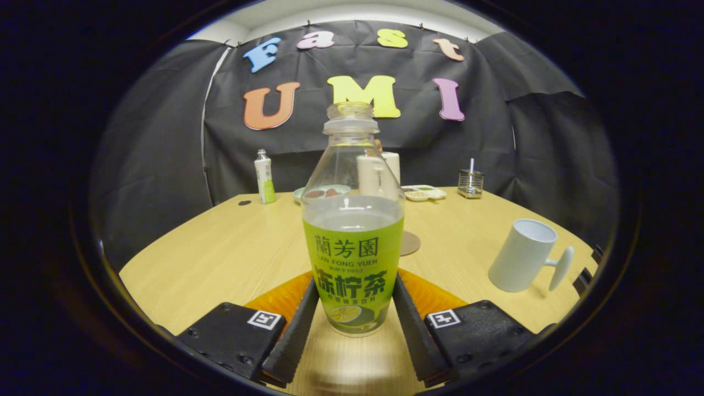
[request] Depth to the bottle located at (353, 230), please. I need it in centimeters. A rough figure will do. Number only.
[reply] 9
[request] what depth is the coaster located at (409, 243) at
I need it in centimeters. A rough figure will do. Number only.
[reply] 29
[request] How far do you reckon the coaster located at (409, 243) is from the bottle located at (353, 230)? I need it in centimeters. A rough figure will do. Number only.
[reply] 24
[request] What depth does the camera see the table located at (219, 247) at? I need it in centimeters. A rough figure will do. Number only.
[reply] 25
